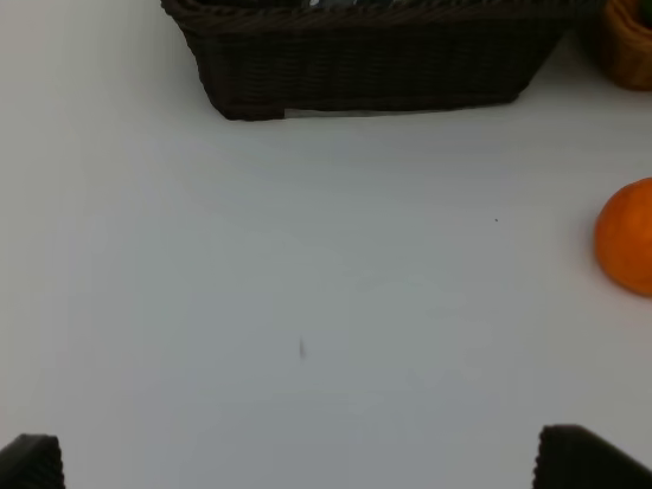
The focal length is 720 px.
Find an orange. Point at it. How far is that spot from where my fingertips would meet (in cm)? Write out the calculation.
Where the fingertips would meet: at (298, 453), depth ≈ 12.4 cm
Orange: at (624, 223), depth ≈ 44.7 cm
Forward = object depth − fingertip depth = 44.7 − 12.4 = 32.3 cm
Right of the fingertips ≈ 20.9 cm
Down from the fingertips ≈ -6.4 cm
Straight-line distance = √(forward² + right² + down²) = √(32.3² + 20.9² + (-6.4)²) = 39.0 cm
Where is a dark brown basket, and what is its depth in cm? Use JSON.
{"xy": [468, 51], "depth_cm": 50.1}
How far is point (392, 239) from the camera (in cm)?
48.2
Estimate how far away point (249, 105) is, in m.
0.524
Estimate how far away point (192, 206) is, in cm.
49.0
